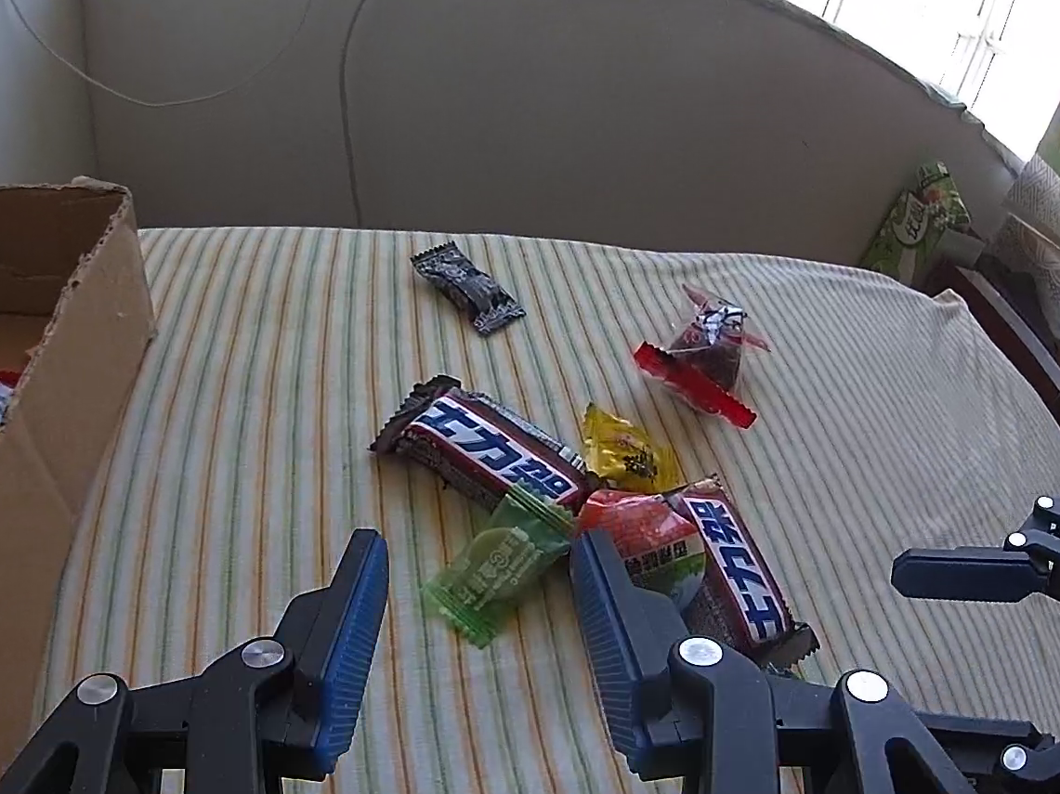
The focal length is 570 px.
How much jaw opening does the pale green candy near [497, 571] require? 2.2 cm.
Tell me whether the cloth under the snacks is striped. Yes, the cloth has stripes.
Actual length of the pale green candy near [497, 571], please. 4.7 cm.
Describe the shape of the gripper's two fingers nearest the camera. They are long and narrow, with angled tips.
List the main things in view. Wrapped snacks, cloth, cardboard box, gripper, wall, cables, window
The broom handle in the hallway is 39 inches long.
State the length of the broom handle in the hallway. 39 inches
